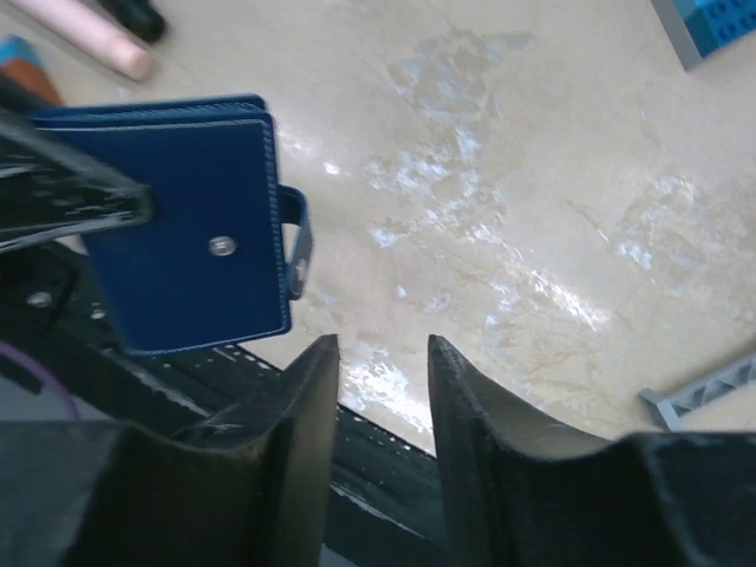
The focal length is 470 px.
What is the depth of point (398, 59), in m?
0.374
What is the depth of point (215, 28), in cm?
38.5
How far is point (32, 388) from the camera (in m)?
0.407
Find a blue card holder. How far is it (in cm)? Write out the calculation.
Position in the image: (195, 278)
Opposite edges: (146, 104), (241, 341)
Span in pixels = √((241 - 146)² + (341 - 104)²) = 255 px
Real span ≈ 10.4 cm
Distance = focal length · real span / span in pixels = 470 · 10.4 / 255 = 19.2 cm
